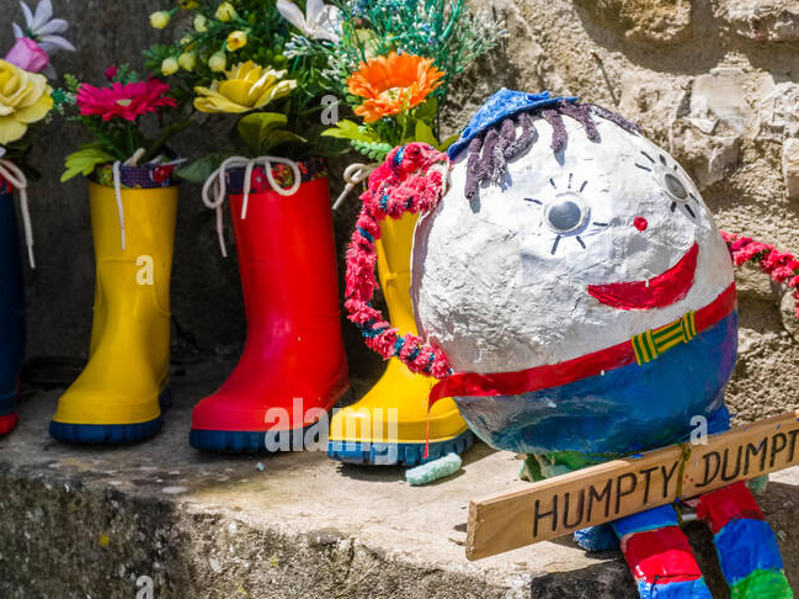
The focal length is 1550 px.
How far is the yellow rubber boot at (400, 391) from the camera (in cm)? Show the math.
Edges: (383, 220), (442, 455)
Actual span: about 32.0 cm
Span in the image = sqrt((442 - 383)^2 + (455 - 220)^2) = 242 px
Distance from the camera = focal length * actual span / span in the image = 1550 * 32.0 / 242 = 205.0 cm
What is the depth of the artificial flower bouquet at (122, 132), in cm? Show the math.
Edges: (64, 113), (186, 113)
Actual span: about 17.9 cm
Span in the image = 186 - 64 = 122 px
Distance from the camera = focal length * actual span / span in the image = 1550 * 17.9 / 122 = 227.4 cm
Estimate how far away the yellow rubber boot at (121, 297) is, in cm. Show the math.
Edges: (143, 188), (103, 443)
Actual span: about 38.2 cm
Span in the image = sqrt((143 - 103)^2 + (443 - 188)^2) = 258 px
Distance from the camera = focal length * actual span / span in the image = 1550 * 38.2 / 258 = 229.5 cm
